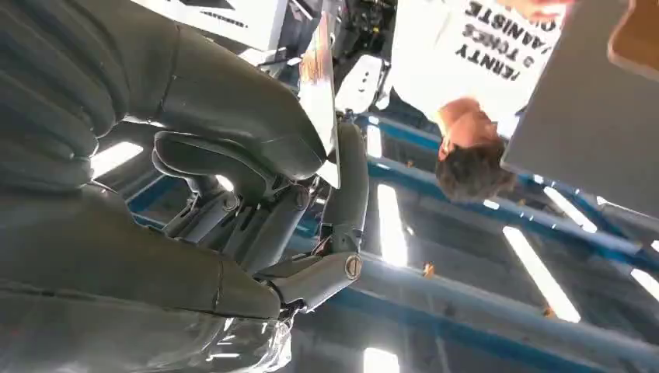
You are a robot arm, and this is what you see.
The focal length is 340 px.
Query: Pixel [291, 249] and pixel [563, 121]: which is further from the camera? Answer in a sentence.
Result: Pixel [291, 249] is the farther one.
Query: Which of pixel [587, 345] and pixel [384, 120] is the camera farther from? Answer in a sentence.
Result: Pixel [384, 120] is further.
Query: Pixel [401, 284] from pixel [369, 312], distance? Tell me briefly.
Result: Straight line: 0.41m.
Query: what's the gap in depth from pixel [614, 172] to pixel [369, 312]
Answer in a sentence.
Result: It's 2.24m deeper.
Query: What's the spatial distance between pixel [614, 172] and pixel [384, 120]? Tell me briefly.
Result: Estimated: 5.59m.
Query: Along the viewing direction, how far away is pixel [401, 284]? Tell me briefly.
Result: Around 2.83m.
